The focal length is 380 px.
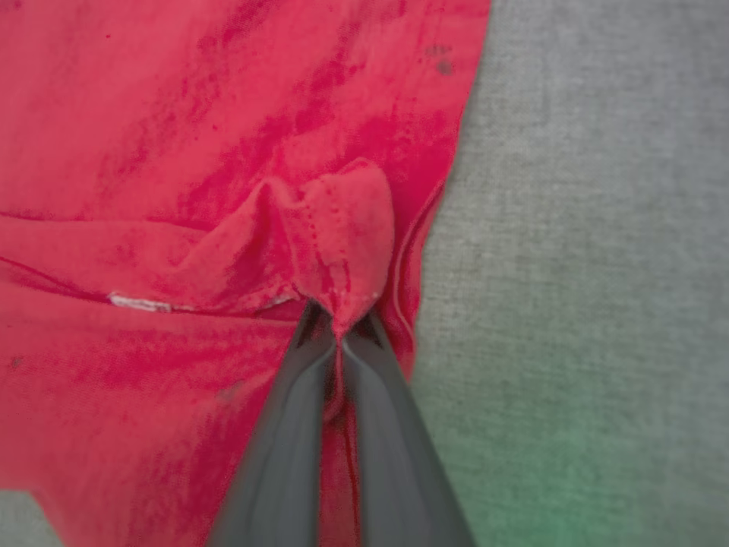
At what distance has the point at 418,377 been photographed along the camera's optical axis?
0.091 m

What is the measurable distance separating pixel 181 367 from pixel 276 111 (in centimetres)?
7.8

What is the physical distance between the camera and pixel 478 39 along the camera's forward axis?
104mm

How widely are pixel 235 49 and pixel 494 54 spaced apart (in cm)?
7.8

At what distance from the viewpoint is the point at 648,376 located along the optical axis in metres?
0.085

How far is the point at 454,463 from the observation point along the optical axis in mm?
87

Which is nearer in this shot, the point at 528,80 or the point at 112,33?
the point at 528,80

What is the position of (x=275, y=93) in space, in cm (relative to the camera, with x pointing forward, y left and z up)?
(10.8, 2.7, 5.4)

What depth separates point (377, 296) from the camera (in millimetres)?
87

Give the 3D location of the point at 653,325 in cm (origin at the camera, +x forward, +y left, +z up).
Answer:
(8.7, -6.5, -1.2)

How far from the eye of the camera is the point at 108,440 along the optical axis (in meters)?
0.096

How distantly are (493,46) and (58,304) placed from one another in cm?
14.9

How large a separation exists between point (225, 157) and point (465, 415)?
0.312 feet

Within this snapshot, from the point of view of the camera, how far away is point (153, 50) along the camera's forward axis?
0.117 m

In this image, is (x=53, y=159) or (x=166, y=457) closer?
(x=166, y=457)

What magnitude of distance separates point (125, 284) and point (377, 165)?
7.9 cm

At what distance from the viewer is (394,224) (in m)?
0.095

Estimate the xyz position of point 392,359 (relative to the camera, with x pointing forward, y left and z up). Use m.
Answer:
(0.076, -0.006, -0.017)

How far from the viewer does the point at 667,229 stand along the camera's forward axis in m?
0.090
